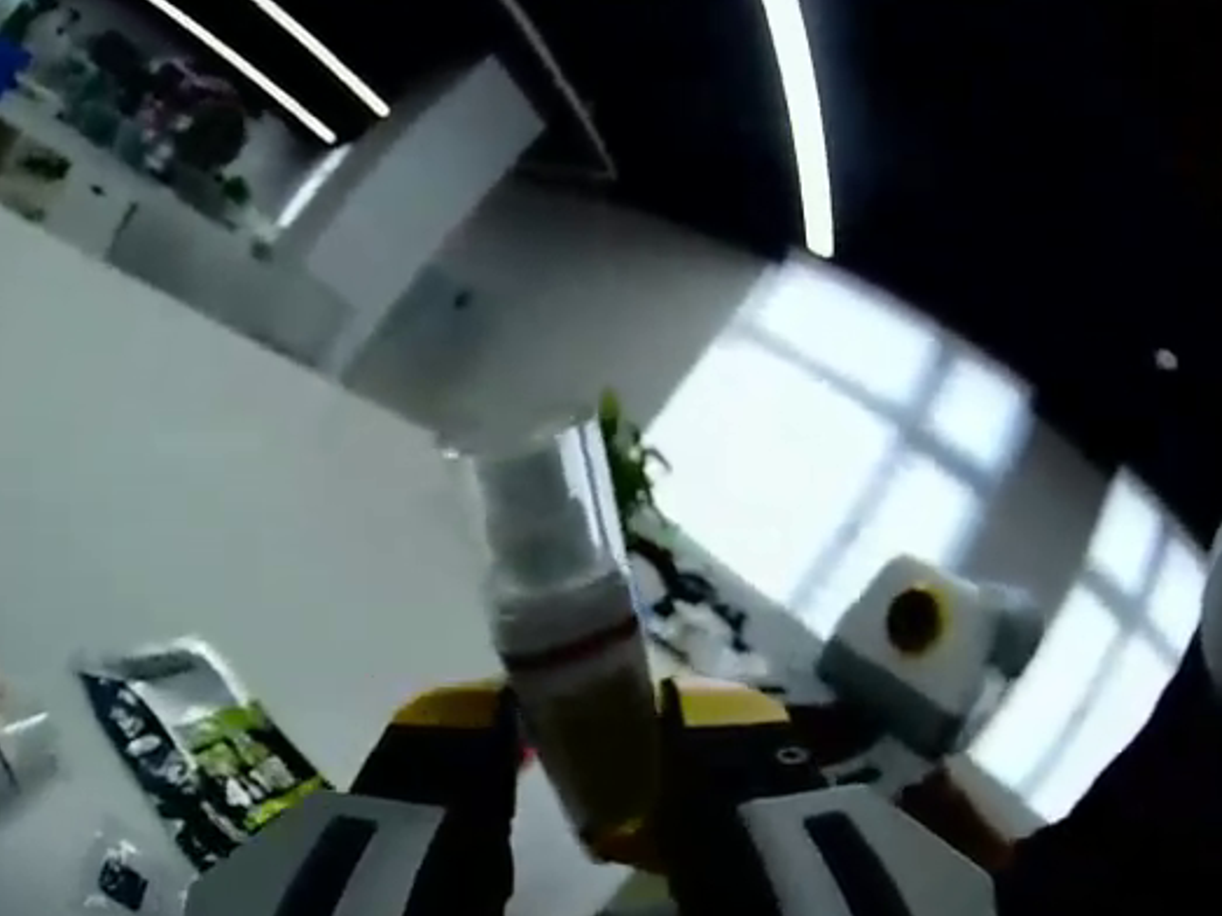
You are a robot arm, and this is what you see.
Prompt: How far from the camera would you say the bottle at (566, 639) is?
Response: Approx. 8.5 centimetres.

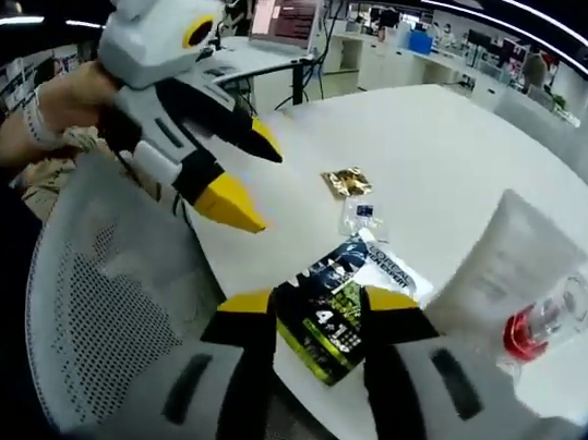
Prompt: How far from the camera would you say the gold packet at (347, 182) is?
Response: Approx. 35.6 centimetres.

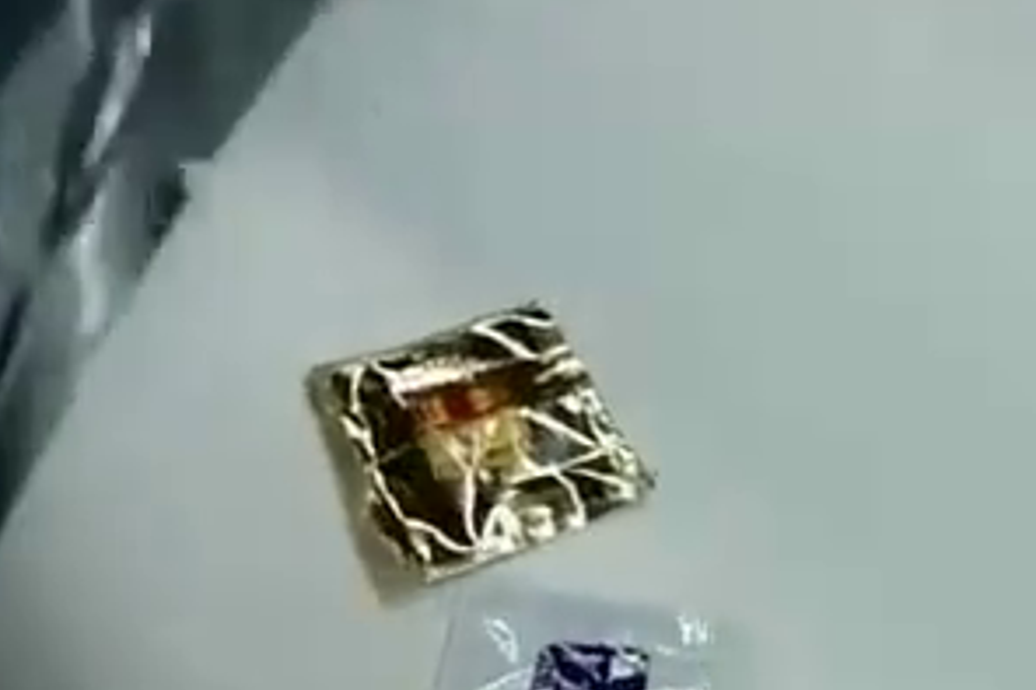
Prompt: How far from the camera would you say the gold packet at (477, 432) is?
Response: Approx. 16.7 centimetres.

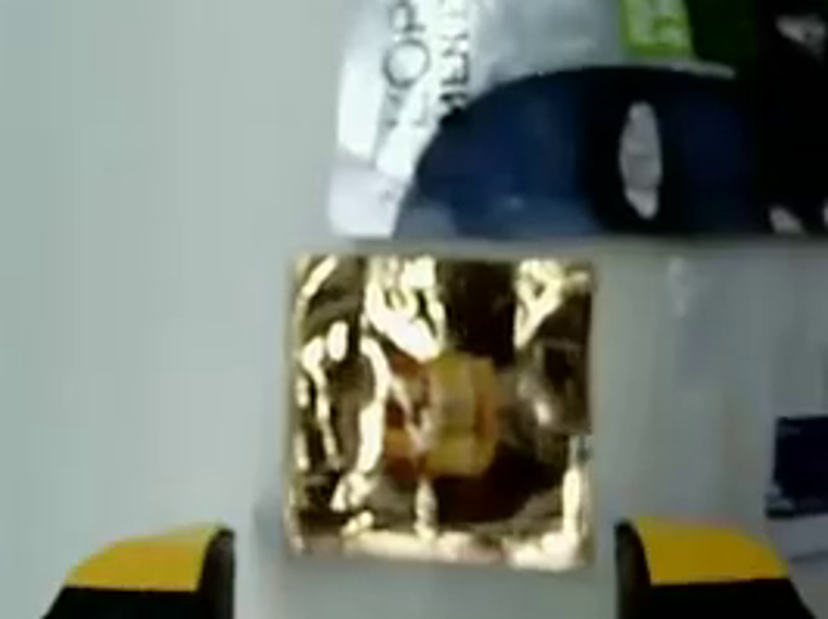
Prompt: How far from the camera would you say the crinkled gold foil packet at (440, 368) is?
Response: Approx. 13.3 centimetres.

